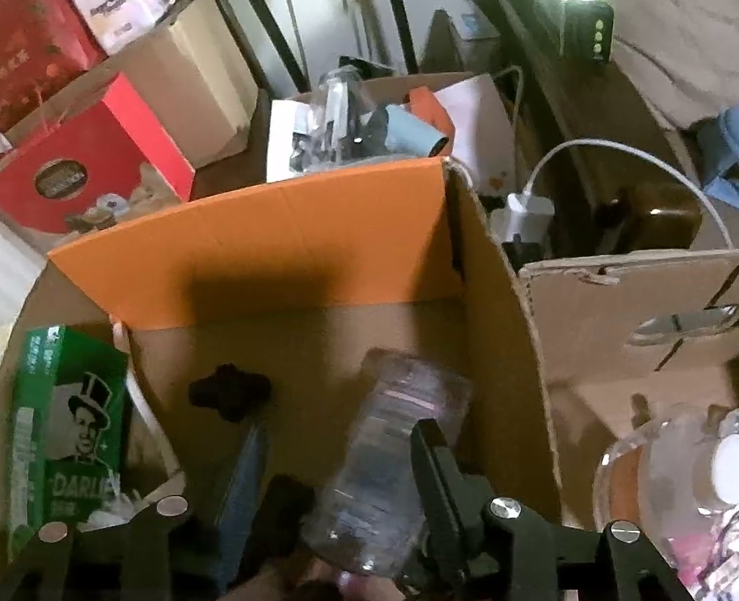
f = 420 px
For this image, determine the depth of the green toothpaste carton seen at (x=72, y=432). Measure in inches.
Around 6.4 in
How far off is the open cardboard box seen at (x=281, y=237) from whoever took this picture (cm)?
Around 19.2 cm
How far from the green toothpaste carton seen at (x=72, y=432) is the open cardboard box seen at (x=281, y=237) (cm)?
Around 14.7 cm
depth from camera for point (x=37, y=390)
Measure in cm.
Around 15.8 cm
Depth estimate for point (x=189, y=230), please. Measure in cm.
Around 18.6 cm
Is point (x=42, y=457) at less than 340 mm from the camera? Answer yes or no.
Yes
